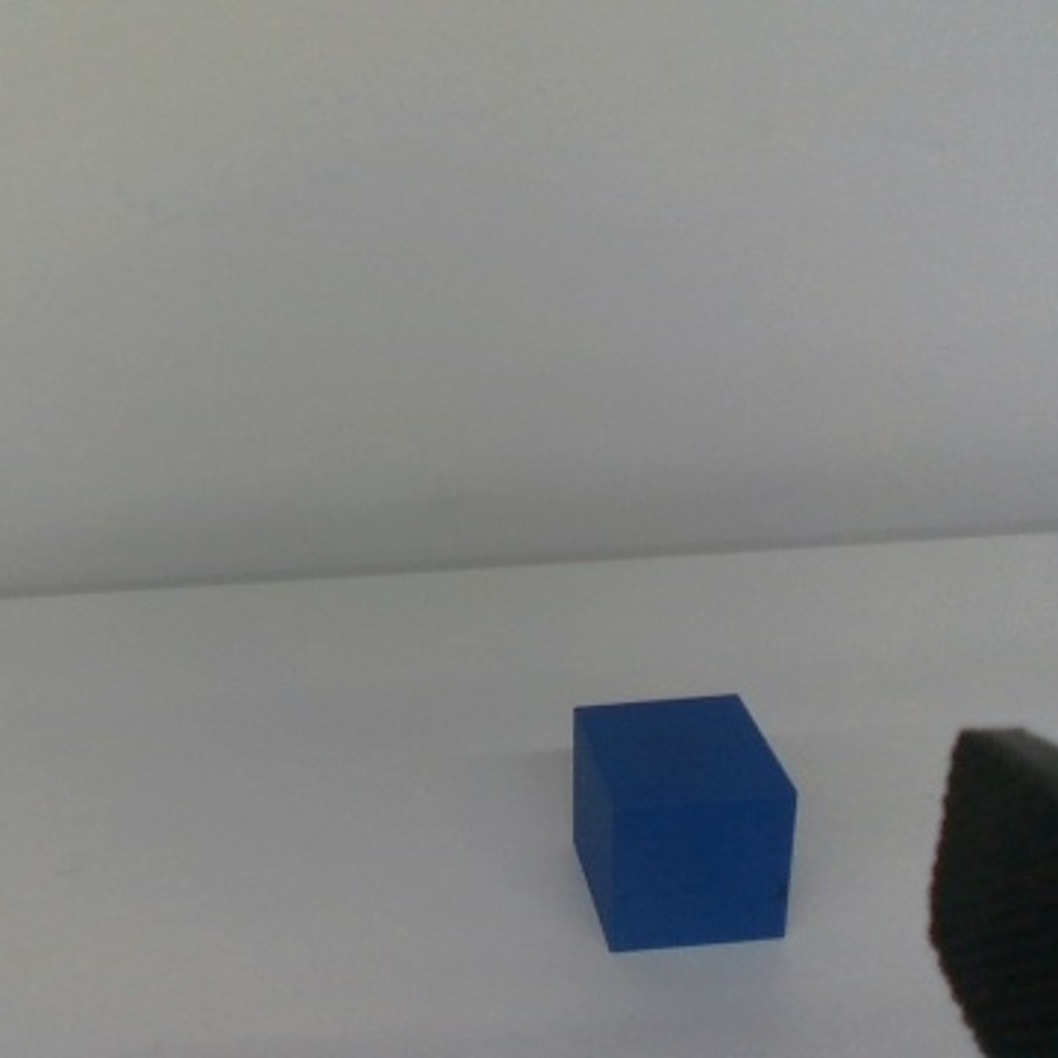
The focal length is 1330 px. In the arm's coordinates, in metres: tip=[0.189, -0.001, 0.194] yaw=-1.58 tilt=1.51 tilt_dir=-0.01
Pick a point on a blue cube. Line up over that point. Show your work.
Blue cube: at (686, 824)
Where the gripper would land: below the image
Error right in the image ≈ 0.077 m
Error up in the image ≈ 0.192 m
Image right, in the arm's axes = (cos(yaw), sin(yaw)) = (cos(-1.58), sin(-1.58)) = (-0.009, -1.000)
Image up, in the arm's axes = (-sin(yaw), cos(yaw)) = (1.000, -0.009)
Move = error right · image right + error up · image up = 0.077 · (-0.009, -1.000) + 0.192 · (1.000, -0.009) = (0.191, -0.079) m
Goal = tip + move = (0.189, -0.001) + (0.191, -0.079) = (0.380, -0.080) m
Length of the move = √(0.191² + (-0.079)²) = 0.207 m
Already lined up (within 0.02 m)? 0.207 ≥ 0.02, so no
